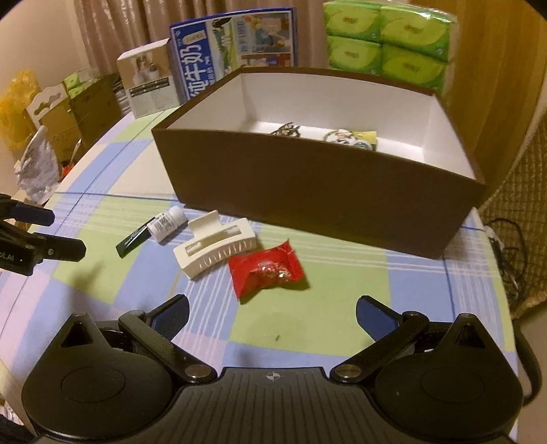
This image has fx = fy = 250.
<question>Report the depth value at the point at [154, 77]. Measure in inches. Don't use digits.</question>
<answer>Nineteen inches</answer>
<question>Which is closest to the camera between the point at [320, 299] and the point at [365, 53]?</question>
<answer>The point at [320, 299]</answer>
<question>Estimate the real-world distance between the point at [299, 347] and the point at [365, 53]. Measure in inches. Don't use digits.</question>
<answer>Twenty inches</answer>
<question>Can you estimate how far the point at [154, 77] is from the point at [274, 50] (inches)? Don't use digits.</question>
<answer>Twelve inches</answer>
